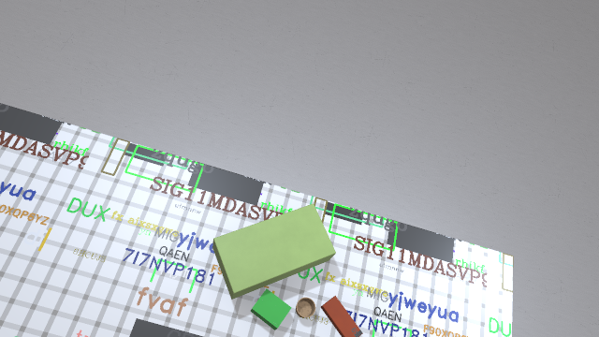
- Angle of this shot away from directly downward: 28 deg
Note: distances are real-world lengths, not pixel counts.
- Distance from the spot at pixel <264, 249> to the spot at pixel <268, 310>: 95 mm
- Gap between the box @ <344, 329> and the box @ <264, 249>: 59 mm
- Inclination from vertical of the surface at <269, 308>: 90 deg
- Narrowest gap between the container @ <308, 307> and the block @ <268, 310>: 9 mm
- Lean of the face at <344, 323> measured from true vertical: 90 deg
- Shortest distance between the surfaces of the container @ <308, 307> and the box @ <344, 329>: 13 mm
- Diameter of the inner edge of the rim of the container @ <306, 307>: 30 mm
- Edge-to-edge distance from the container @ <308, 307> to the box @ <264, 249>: 43 mm
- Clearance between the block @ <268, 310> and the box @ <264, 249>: 8 mm
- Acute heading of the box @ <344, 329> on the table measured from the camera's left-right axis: 53 deg
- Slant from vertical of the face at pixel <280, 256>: 90 deg
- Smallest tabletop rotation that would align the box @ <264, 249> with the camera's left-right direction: 24 deg
